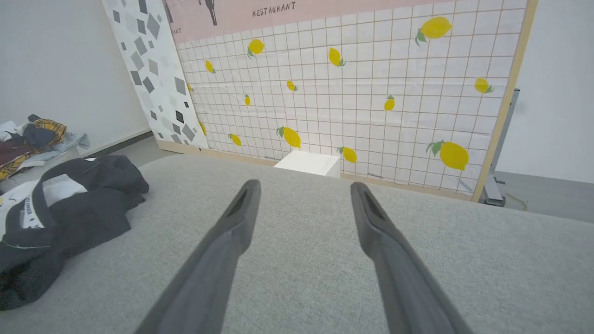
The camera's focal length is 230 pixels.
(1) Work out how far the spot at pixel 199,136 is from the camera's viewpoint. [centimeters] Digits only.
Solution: 128.8
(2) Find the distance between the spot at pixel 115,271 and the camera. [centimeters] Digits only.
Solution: 23.8
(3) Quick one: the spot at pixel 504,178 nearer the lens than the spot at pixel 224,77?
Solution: Yes
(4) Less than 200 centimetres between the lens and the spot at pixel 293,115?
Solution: Yes
